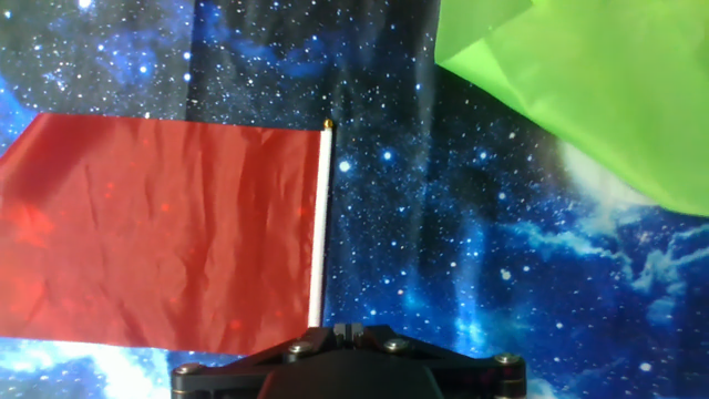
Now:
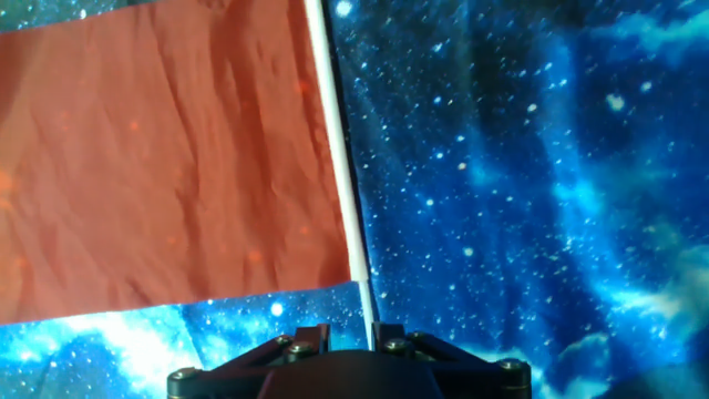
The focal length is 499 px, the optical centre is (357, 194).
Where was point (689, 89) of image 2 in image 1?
[551, 277]
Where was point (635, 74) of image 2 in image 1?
[520, 259]
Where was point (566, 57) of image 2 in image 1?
[480, 238]
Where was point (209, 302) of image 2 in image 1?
[190, 352]
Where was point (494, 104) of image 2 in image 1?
[429, 256]
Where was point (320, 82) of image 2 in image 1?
[316, 212]
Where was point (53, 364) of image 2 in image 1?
[43, 377]
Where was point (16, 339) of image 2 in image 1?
[13, 351]
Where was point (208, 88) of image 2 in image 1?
[233, 195]
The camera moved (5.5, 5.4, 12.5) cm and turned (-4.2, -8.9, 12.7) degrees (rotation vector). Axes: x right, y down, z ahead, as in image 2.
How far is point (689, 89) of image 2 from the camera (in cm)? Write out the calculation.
In image 1: (551, 277)
Lens distortion: small
With the camera's turn undone = (551, 277) rotated by (4.2, 8.9, -12.7) degrees = (655, 188)
Shift in y = 188 − 89 = 99 px
Pixels from centre = 188 − 194 = -6 px
Depth = (focal length × move down − pixels from centre × move ahead) / shift = (499 × 5.4 − (-6) × 12.5) / 99 = (2694.6 − (-75)) / 99 = 2769.6 / 99 = 28.0 cm
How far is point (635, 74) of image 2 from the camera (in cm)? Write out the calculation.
In image 1: (520, 259)
Lens distortion: small
With the camera's turn undone = (520, 259) rotated by (4.2, 8.9, -12.7) degrees = (617, 177)
Shift in y = 177 − 74 = 103 px
Pixels from centre = 177 − 194 = -17 px
Depth = (focal length × move down − pixels from centre × move ahead) / shift = (499 × 5.4 − (-17) × 12.5) / 103 = (2694.6 − (-212.5)) / 103 = 2907.1 / 103 = 28.2 cm
